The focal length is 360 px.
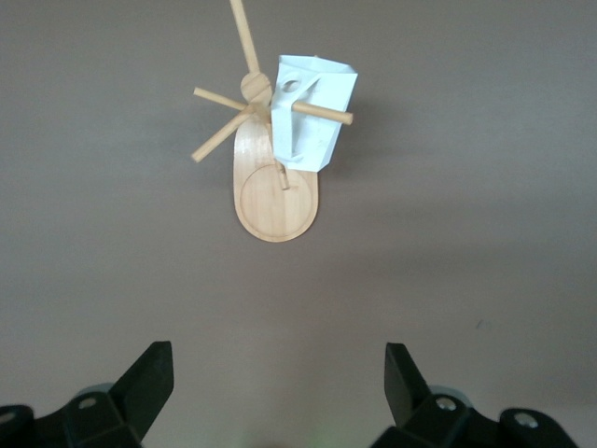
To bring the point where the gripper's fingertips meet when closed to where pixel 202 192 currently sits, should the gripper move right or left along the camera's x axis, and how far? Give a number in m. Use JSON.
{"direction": "left", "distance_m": 0.154}

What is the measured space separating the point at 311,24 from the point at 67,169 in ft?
1.510

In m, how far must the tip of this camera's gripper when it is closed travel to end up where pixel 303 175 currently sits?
0.448

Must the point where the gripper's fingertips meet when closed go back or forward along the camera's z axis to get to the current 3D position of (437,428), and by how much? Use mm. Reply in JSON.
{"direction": "back", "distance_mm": 70}

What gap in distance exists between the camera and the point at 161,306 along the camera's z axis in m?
0.633

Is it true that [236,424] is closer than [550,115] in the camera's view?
No

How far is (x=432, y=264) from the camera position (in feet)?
2.056

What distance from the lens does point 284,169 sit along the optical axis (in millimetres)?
571

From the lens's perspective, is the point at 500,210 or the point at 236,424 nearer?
the point at 500,210

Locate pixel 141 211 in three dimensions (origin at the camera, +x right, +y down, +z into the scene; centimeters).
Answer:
(-26.9, -2.8, 60.6)

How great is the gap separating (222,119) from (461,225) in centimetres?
43.7

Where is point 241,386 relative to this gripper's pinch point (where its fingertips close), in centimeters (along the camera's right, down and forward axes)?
(-10.0, 22.9, 49.6)

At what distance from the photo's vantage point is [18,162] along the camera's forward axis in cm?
59.0

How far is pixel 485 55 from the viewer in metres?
0.574

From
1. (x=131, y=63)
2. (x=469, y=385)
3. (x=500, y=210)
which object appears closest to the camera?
(x=131, y=63)

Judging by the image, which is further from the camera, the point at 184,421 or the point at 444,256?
the point at 184,421

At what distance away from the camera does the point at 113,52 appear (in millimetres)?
566

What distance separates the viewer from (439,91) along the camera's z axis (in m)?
0.582

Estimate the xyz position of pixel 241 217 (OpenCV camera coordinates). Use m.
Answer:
(-0.099, -0.017, 0.596)

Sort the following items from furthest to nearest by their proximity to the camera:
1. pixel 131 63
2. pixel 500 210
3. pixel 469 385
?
pixel 469 385 → pixel 500 210 → pixel 131 63

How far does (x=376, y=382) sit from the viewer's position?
0.662 m

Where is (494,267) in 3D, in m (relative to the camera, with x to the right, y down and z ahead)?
(0.339, 0.069, 0.629)

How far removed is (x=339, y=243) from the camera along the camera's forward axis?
2.031ft

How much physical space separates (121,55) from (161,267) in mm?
348

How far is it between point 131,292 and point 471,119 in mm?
647

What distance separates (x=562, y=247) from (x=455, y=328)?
0.757 feet

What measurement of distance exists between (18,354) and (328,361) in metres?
0.558
